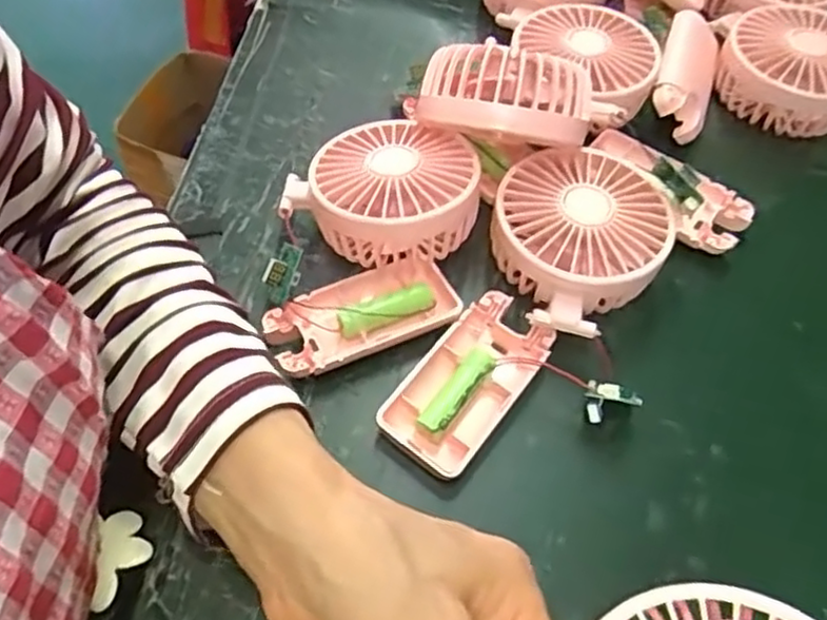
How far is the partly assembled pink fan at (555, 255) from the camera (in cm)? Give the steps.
Edge pixels: (637, 167), (398, 446)
True size ≈ 18.4 cm
Size in pixels = sqrt((637 - 398)^2 + (446 - 167)^2) = 367 px
Focal length ≈ 710 px
Distance = focal length * true size / size in pixels = 710 * 18.4 / 367 = 35.6 cm
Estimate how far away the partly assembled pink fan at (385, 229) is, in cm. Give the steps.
Edge pixels: (371, 122), (371, 354)
True size ≈ 12.0 cm
Size in pixels = 354 - 122 = 232 px
Distance = focal length * true size / size in pixels = 710 * 12.0 / 232 = 36.7 cm
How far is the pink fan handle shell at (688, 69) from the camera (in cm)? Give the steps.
Edge pixels: (701, 14), (672, 137)
True size ≈ 8.0 cm
Size in pixels = sqrt((701 - 672)^2 + (137 - 14)^2) = 126 px
Distance = focal length * true size / size in pixels = 710 * 8.0 / 126 = 45.1 cm
